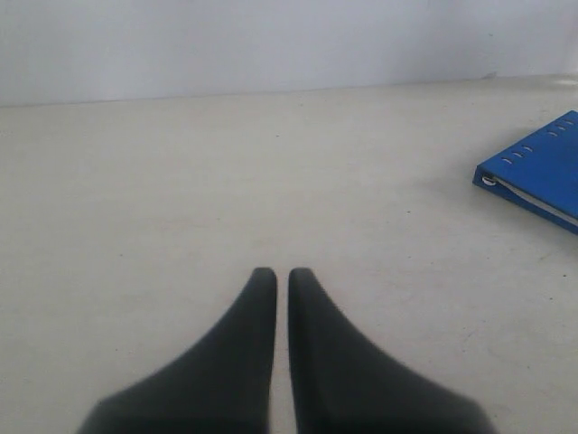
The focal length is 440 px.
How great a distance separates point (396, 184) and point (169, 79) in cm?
37.5

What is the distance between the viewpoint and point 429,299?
0.340m

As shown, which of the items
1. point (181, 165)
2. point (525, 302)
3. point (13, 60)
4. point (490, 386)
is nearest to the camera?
point (490, 386)

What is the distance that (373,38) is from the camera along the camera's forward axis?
2.115 ft

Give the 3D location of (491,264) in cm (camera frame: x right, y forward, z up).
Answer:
(16.8, 36.9, -5.6)

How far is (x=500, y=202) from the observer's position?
0.438 m

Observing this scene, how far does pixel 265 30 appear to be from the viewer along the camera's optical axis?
62.3 centimetres

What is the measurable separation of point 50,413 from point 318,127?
422 mm

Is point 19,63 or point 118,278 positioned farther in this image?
point 19,63

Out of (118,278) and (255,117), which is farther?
(255,117)

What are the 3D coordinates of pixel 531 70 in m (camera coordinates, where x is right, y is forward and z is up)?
(0.381, 0.701, 0.196)

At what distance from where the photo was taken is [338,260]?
0.377 m

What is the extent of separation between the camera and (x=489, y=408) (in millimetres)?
270

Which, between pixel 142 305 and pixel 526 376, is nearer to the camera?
pixel 526 376

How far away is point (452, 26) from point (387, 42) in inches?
3.71

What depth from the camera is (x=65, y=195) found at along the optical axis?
1.529 feet

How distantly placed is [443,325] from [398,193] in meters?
0.166

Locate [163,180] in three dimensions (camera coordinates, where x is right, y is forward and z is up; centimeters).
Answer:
(-13.5, 48.4, 1.8)

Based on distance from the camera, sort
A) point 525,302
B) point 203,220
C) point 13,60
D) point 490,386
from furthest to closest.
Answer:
point 13,60 > point 203,220 > point 525,302 > point 490,386

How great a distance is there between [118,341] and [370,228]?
0.230 m

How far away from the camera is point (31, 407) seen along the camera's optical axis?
0.910 feet

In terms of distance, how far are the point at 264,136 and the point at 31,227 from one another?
10.88 inches

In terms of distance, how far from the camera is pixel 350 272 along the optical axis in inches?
14.39
